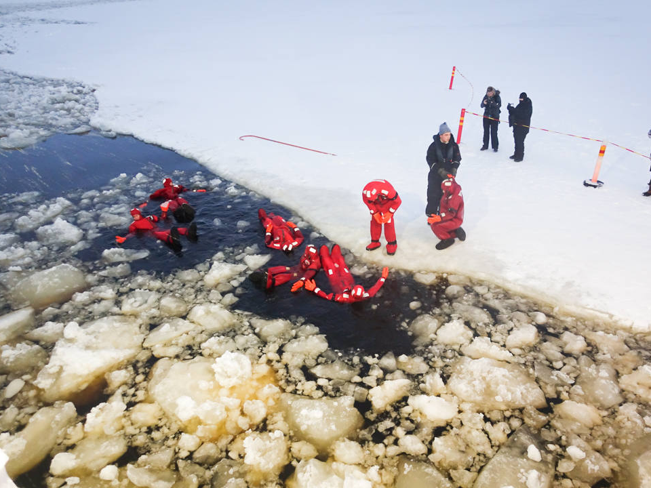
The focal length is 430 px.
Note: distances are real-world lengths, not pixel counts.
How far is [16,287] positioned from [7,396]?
6.27 feet

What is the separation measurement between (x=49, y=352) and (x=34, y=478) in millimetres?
1512

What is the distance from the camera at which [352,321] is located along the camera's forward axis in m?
4.97

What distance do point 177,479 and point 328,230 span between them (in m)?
4.09

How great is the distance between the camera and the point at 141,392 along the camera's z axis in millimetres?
4166

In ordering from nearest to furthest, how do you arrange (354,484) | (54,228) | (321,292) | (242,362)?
(354,484), (242,362), (321,292), (54,228)

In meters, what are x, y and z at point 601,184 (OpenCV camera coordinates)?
(5.04, -1.09, 7.67)

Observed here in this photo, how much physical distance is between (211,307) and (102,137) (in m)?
8.30

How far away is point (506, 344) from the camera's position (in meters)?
4.53

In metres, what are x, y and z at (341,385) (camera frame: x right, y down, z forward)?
(0.16, 1.39, 4.20)

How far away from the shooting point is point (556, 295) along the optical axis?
201 inches

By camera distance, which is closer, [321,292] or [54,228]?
[321,292]

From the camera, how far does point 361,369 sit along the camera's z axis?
4.36 meters

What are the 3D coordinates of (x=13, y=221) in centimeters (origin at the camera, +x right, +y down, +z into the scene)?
(-515, -38, 718)

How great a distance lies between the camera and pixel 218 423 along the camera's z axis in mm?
3835

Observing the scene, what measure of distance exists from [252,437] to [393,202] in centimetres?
329

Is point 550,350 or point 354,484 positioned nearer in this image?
point 354,484

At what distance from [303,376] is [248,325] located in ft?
3.31

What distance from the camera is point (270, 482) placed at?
3403 millimetres

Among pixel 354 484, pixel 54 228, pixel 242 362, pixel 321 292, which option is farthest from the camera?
pixel 54 228

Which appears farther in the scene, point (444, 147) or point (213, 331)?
point (444, 147)

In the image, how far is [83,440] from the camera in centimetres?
375

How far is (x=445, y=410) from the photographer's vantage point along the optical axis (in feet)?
12.7
